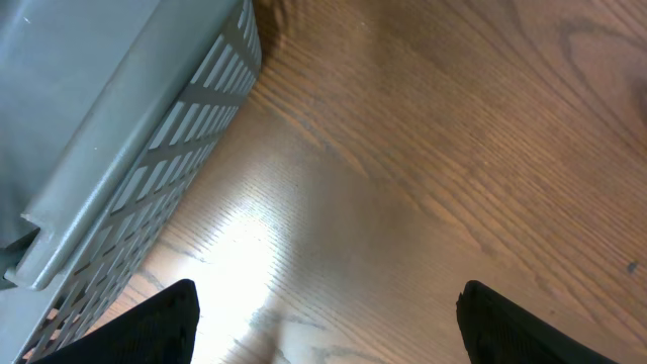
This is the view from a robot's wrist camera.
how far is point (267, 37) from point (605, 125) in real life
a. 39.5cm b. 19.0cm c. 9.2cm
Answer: a
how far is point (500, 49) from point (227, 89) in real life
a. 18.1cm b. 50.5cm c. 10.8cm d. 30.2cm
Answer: d
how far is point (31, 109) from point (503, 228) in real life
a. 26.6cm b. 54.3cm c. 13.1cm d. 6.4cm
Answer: b
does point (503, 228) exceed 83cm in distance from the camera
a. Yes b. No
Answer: b
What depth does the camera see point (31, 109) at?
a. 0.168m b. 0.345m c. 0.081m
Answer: b
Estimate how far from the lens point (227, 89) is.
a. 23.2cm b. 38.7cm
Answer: a
